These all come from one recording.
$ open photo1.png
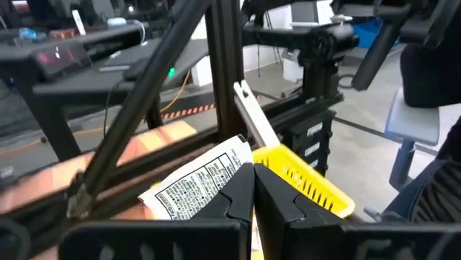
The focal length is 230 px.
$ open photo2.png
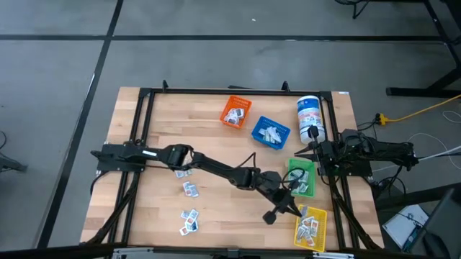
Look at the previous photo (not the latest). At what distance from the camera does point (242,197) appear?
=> 0.071 meters
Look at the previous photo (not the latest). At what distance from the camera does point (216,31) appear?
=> 0.276 meters
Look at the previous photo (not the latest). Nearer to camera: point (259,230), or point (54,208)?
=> point (259,230)
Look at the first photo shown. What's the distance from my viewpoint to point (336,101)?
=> 0.485 meters
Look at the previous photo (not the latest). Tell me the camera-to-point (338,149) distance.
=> 1.577 meters
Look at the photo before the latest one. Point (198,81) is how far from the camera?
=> 2.573 meters
